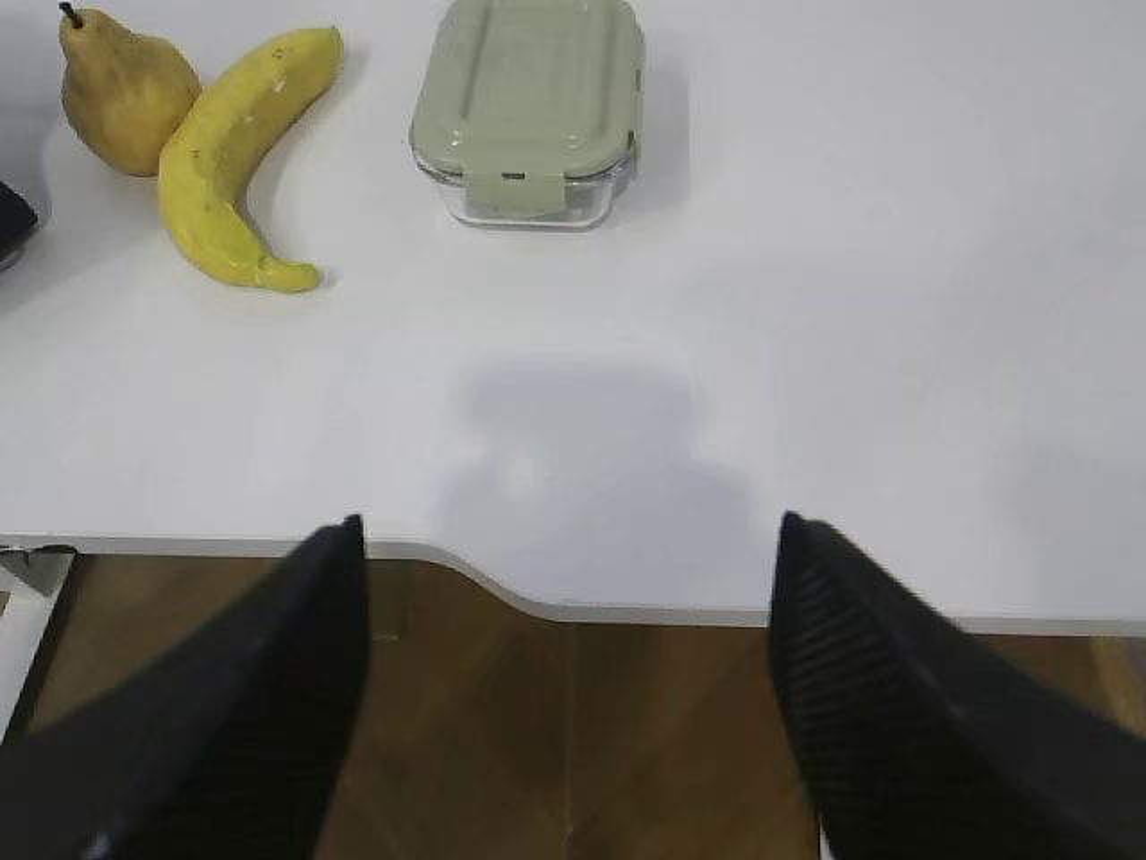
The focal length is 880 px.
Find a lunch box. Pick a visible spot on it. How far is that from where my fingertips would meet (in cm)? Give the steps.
Where the fingertips would meet: pixel (568, 581), depth ≈ 12.1 cm
Lunch box: pixel (529, 106), depth ≈ 40.7 cm
Ahead = object depth − fingertip depth = 40.7 − 12.1 = 28.6 cm
Right of the fingertips ≈ -2.1 cm
Down from the fingertips ≈ -15.9 cm
Total distance = √(ahead² + right² + down²) = √(28.6² + (-2.1)² + (-15.9)²) = 32.8 cm
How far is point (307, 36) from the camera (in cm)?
49.2
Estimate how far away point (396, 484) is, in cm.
36.4
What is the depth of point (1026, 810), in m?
0.061
